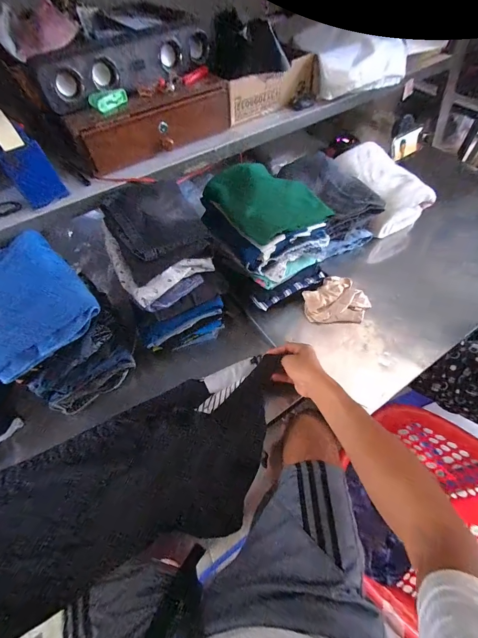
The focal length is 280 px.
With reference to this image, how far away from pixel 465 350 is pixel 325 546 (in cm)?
51.0

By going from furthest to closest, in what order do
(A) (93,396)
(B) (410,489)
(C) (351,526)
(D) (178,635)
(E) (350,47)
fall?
(E) (350,47), (A) (93,396), (C) (351,526), (D) (178,635), (B) (410,489)

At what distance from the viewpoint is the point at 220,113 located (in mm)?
661

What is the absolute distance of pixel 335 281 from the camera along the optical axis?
2.368 ft

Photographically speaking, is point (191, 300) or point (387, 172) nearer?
point (191, 300)

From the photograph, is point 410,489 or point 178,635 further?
point 178,635

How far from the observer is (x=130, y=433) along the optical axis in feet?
1.95

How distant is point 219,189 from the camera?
0.62 meters

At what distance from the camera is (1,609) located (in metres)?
0.43

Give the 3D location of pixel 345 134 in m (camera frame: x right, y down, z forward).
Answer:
(0.436, -0.752, 1.165)

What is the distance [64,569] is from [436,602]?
21.28 inches

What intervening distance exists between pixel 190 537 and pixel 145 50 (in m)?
0.93

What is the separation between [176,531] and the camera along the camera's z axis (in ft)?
1.65

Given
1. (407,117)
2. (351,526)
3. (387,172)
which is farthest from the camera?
(407,117)

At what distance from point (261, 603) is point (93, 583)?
0.898 ft

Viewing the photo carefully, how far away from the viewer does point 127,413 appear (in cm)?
61.6

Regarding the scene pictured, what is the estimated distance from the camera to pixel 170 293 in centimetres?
55.7

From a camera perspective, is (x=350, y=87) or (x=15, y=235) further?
(x=350, y=87)

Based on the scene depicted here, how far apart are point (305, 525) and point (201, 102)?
859 millimetres

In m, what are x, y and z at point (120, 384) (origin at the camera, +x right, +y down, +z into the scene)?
(-0.271, 0.150, 0.650)

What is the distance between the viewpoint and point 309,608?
40.9cm

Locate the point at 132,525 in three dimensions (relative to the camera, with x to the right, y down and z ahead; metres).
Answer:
(-0.191, 0.371, 0.513)

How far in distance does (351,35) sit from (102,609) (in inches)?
51.19
